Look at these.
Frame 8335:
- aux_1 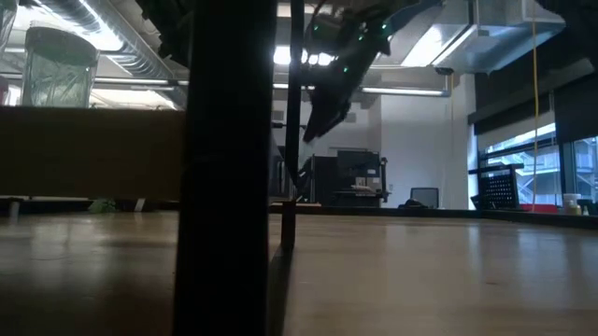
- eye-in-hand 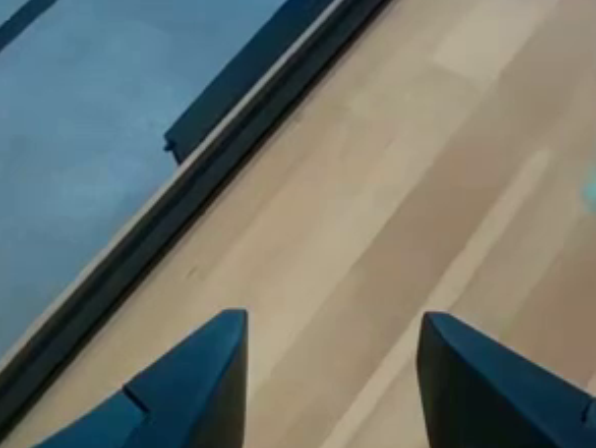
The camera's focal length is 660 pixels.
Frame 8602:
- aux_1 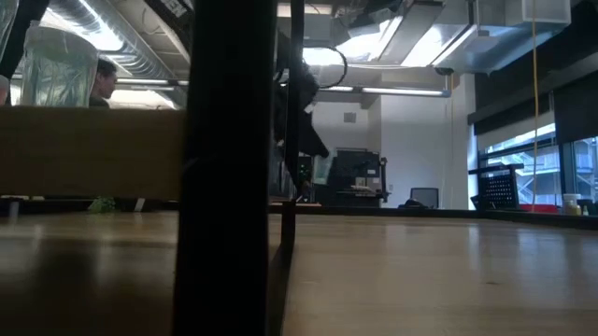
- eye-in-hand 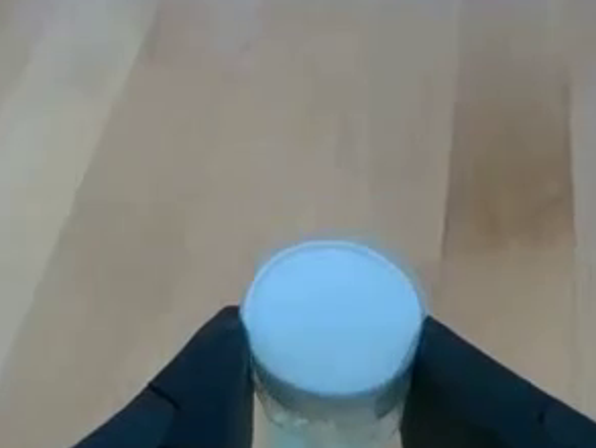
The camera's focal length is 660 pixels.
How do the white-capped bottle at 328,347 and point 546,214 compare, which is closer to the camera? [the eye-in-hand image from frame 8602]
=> It's the white-capped bottle at 328,347.
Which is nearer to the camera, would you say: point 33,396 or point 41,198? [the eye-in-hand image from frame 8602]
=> Point 33,396 is closer.
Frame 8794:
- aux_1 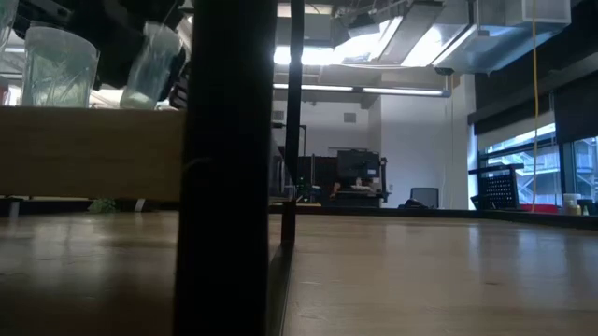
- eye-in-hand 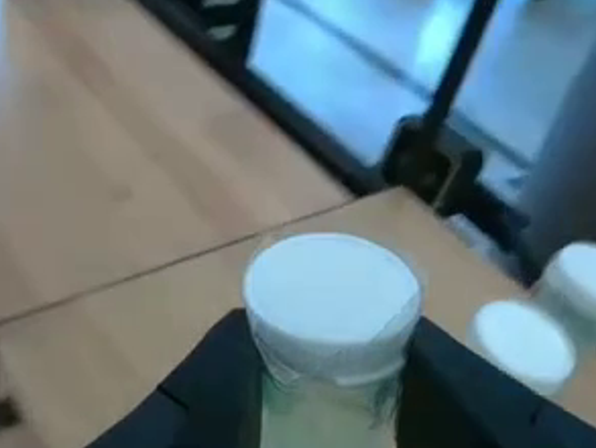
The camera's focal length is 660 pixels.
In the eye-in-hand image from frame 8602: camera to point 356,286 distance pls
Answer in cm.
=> Maybe 9.7cm.
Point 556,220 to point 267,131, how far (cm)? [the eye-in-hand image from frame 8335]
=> About 19.1cm.
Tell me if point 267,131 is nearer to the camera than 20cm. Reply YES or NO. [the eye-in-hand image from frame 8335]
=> NO
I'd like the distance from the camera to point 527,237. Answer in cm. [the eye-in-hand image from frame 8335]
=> It's roughly 39.5cm from the lens.
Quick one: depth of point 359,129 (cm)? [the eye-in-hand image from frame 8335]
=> Point 359,129 sits about 44.3cm away.
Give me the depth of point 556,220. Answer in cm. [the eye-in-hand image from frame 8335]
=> About 39.8cm from the camera.
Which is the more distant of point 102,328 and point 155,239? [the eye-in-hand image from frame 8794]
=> point 155,239
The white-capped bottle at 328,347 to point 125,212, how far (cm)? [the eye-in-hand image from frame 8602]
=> 17.6cm
